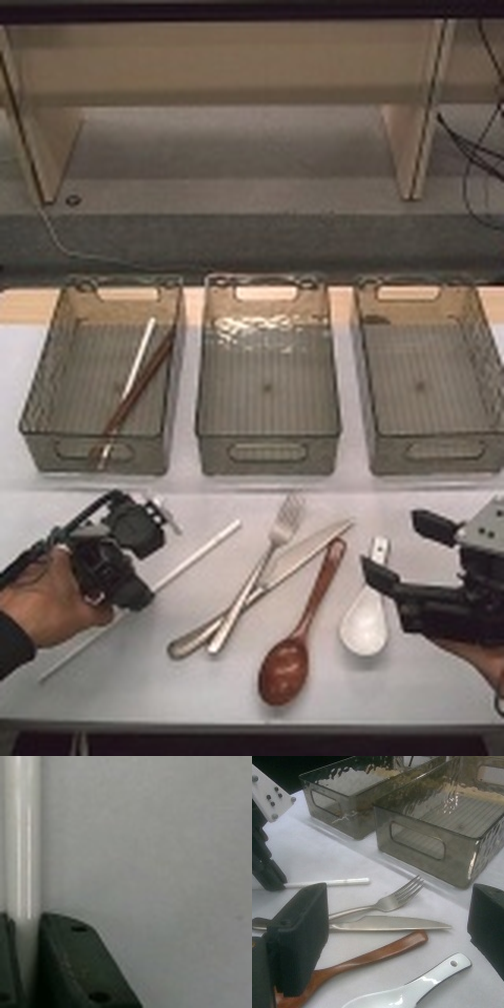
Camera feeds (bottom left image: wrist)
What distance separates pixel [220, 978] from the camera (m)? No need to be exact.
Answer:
approx. 0.12 m
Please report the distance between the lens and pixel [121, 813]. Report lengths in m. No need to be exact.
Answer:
approx. 0.11 m
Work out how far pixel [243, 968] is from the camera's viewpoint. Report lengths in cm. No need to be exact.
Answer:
approx. 12 cm
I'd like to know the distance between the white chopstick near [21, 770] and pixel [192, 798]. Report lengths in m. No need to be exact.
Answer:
approx. 0.03 m
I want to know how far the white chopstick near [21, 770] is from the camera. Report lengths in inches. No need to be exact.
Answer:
approx. 4 in
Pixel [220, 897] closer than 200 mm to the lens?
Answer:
yes
